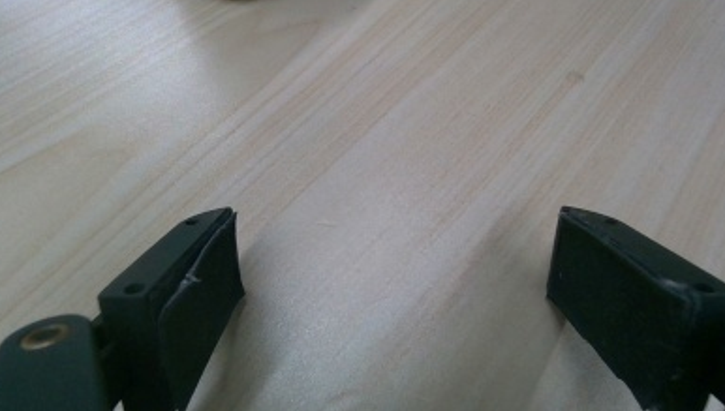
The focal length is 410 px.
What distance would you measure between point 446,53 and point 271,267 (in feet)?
0.32

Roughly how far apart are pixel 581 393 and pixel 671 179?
0.07 metres

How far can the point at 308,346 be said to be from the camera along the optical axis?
0.10 meters

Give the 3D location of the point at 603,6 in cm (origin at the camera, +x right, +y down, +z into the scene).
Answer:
(9.5, -7.9, 16.1)

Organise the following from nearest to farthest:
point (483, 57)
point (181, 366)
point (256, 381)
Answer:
point (181, 366), point (256, 381), point (483, 57)

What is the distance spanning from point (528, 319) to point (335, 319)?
0.161 feet

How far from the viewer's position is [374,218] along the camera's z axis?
4.55 inches

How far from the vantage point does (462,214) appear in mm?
117

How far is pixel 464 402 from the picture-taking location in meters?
0.09

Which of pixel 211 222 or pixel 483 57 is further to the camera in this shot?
pixel 483 57

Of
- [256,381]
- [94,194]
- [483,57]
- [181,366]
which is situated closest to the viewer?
[181,366]

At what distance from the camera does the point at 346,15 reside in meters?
0.16

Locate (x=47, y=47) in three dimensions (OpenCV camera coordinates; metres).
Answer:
(-0.115, -0.058, 0.145)

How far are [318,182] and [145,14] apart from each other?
0.10 meters

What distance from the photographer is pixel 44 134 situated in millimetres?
127

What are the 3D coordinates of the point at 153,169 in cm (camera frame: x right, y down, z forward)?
(-6.3, -1.1, 12.2)

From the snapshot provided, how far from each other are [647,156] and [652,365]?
0.288 ft

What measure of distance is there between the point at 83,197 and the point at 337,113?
0.08 metres

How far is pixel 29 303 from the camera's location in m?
0.10

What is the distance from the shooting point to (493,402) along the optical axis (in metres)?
0.10

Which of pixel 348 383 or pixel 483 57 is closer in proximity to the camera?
pixel 348 383

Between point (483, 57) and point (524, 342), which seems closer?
point (524, 342)

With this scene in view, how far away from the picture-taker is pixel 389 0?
0.16m
